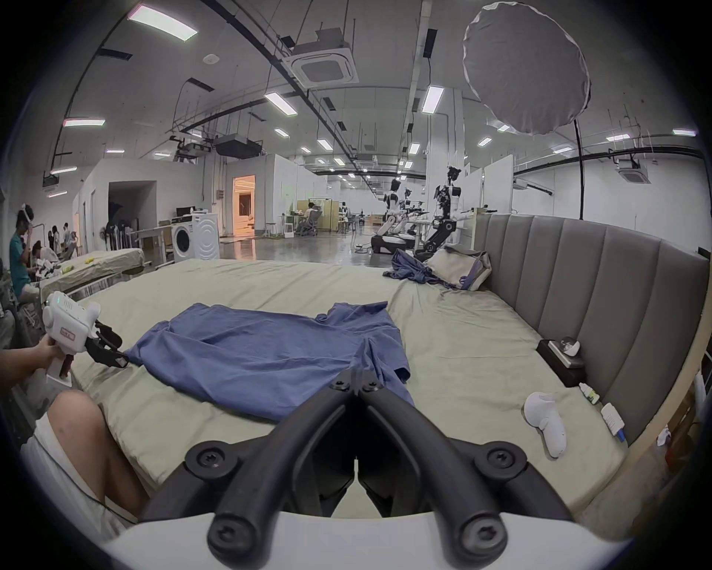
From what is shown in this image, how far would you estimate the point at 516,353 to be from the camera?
15.83 inches

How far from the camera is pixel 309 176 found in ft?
23.16

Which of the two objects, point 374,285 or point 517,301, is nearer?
point 517,301

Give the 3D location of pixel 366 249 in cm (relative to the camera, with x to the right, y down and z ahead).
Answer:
(24.1, -78.9, 458.1)

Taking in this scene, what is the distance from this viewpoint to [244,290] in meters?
0.74

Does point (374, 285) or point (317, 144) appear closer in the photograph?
point (374, 285)

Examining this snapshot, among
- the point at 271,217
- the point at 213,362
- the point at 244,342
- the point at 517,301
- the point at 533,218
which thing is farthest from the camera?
the point at 271,217

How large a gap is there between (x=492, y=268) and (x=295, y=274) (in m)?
0.89

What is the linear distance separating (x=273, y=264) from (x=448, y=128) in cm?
665.2

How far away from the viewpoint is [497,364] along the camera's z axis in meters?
0.37

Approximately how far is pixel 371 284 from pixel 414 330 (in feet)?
1.25

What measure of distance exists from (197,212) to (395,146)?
7060mm

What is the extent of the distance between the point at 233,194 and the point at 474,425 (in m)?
8.50

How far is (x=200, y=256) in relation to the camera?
260.5 cm

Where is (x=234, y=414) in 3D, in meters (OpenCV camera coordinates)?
(-0.182, 0.194, 0.244)

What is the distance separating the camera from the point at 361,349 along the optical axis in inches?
15.49

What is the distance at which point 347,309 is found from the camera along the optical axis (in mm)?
595

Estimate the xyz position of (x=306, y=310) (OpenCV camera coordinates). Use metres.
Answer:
(-0.145, 0.073, 0.610)

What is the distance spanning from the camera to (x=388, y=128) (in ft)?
20.98

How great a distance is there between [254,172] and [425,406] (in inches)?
321.12

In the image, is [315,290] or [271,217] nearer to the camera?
[315,290]

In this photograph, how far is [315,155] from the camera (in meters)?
6.89

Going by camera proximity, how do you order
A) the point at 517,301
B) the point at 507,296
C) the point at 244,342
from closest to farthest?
the point at 244,342 < the point at 517,301 < the point at 507,296
